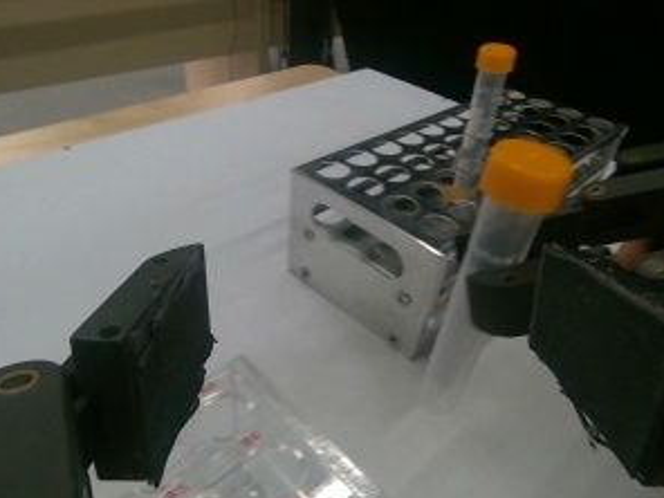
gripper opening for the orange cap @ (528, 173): 2.0 centimeters.
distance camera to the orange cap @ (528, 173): 11.7 centimeters.
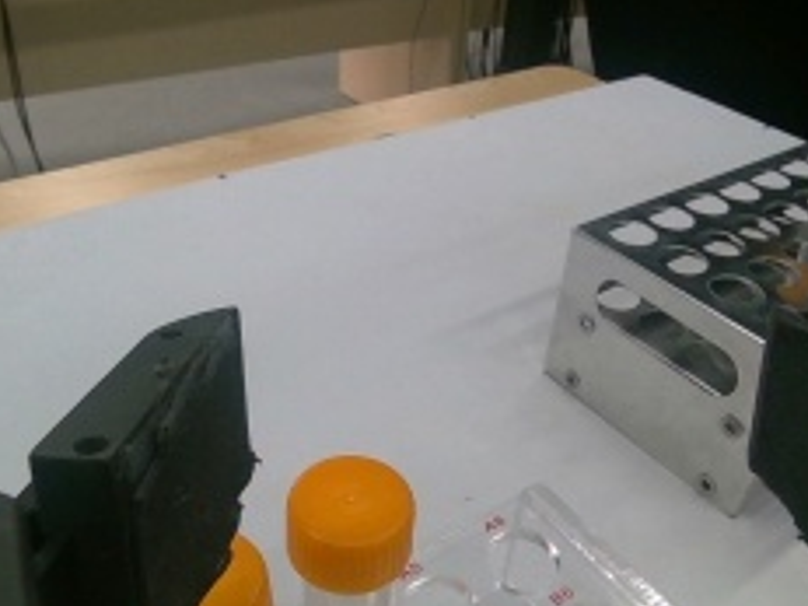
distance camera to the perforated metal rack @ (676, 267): 27.9 centimeters.
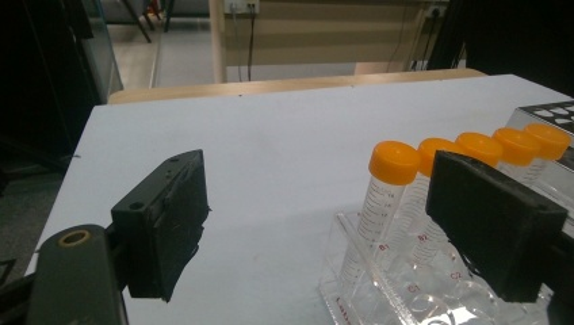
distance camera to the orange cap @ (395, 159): 12.5 centimeters.
